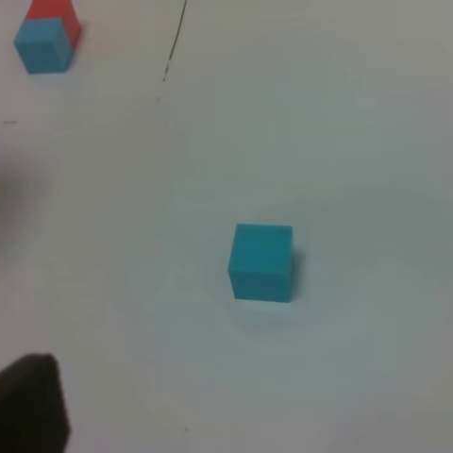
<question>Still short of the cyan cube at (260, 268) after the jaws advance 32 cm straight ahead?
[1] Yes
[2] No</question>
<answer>2</answer>
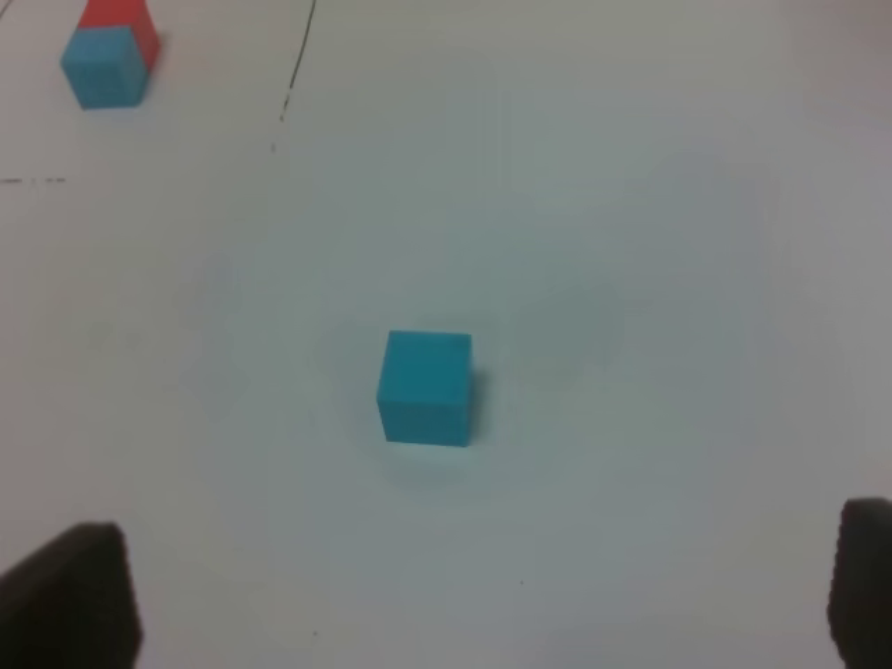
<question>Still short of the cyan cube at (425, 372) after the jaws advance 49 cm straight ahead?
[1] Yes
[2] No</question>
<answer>2</answer>
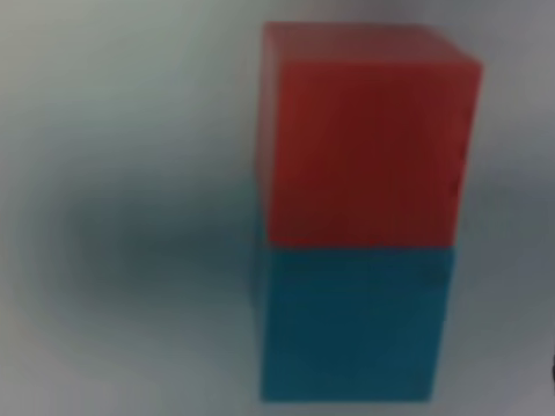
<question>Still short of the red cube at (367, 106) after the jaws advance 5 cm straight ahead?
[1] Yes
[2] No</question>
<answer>2</answer>
